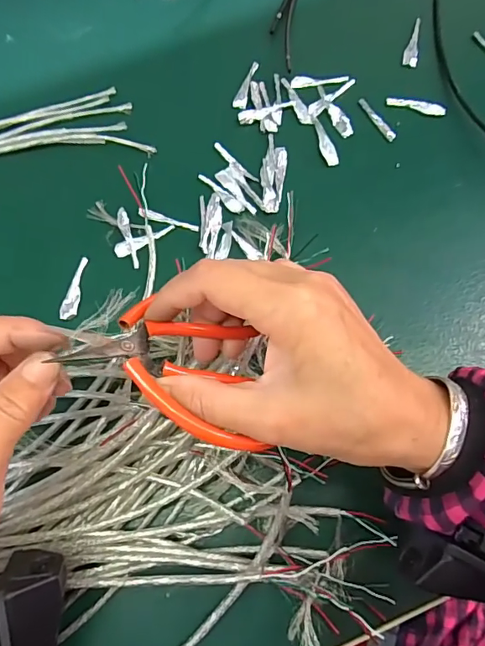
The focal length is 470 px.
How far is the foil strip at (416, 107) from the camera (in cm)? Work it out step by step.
Edge pixels: (385, 100), (446, 113)
Physical span ≈ 4.8 cm
Span in pixels = √((446 - 385)² + (113 - 100)²) = 62 px
Distance = focal length × physical span / span in pixels = 470 × 4.8 / 62 = 36.4 cm
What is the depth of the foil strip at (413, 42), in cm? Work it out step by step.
Edge pixels: (417, 17), (411, 68)
Physical span ≈ 4.2 cm
Span in pixels = √((417 - 411)² + (68 - 17)²) = 51 px
Distance = focal length × physical span / span in pixels = 470 × 4.2 / 51 = 38.7 cm
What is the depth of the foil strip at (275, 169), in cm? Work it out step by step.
Edge pixels: (270, 134), (268, 213)
Physical span ≈ 5.9 cm
Span in pixels = √((270 - 268)² + (213 - 134)²) = 79 px
Distance = focal length × physical span / span in pixels = 470 × 5.9 / 79 = 35.1 cm
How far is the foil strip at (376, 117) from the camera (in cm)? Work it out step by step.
Edge pixels: (358, 100), (394, 140)
Physical span ≈ 4.2 cm
Span in pixels = √((394 - 358)² + (140 - 100)²) = 54 px
Distance = focal length × physical span / span in pixels = 470 × 4.2 / 54 = 36.6 cm
